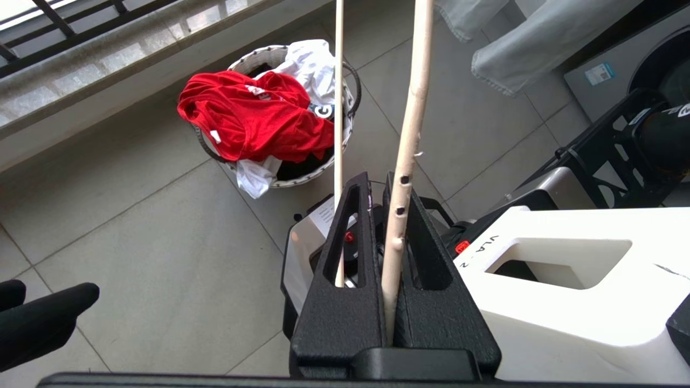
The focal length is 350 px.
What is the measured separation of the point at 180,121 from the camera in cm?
114.2

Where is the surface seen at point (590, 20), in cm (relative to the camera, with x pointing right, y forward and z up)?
(49.5, 69.6, 35.9)

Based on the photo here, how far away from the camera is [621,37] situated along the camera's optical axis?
1.447 meters

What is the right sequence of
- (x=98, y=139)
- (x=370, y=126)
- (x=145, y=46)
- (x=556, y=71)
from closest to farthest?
(x=145, y=46), (x=98, y=139), (x=370, y=126), (x=556, y=71)

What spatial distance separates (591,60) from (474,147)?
0.596 m

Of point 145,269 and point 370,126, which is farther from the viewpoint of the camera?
point 370,126

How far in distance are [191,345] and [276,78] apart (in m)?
0.858

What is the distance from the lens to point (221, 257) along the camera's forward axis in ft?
3.758

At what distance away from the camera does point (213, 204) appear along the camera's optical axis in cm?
115.2

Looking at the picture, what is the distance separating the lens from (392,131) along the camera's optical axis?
1347mm

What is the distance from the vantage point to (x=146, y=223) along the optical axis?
3.611ft

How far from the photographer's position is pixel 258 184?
2.784 ft

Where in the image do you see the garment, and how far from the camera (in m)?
[253, 115], 0.826 m

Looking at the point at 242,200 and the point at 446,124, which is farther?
the point at 446,124

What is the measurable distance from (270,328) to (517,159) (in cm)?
118.3

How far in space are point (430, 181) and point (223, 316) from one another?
2.886 ft

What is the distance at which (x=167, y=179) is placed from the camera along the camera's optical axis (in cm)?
112.4

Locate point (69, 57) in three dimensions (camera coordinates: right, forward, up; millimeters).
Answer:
(-664, 844, 343)

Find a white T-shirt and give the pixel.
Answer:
(310, 62)

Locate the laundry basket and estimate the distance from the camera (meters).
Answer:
(301,178), 0.902 meters

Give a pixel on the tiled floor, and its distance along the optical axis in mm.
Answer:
(135, 242), 1089 mm

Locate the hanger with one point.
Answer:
[412,124]
